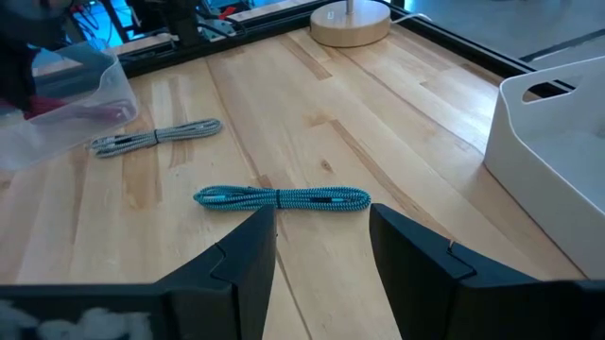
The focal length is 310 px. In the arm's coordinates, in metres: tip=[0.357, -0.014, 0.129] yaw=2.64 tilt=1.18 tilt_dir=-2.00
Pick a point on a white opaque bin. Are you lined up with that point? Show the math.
White opaque bin: at (559, 161)
Going straight down, the gripper lands: below the image
Offset right in the image ≈ 0.219 m
Offset up in the image ≈ 0.152 m
Image right, in the arm's axes = (cos(yaw), sin(yaw)) = (cos(2.64), sin(2.64)) = (-0.877, 0.481)
Image up, in the arm's axes = (-sin(yaw), cos(yaw)) = (-0.481, -0.877)
Move = offset right × image right + offset up × image up = 0.219 × (-0.877, 0.481) + 0.152 × (-0.481, -0.877) = (-0.265, -0.028) m
New position = tip + move = (0.357, -0.014) + (-0.265, -0.028) = (0.092, -0.042) m
Distance to move = √((-0.265)² + (-0.028)²) = 0.266 m
Lined up (within 0.02 m)? 0.266 ≥ 0.02, so no
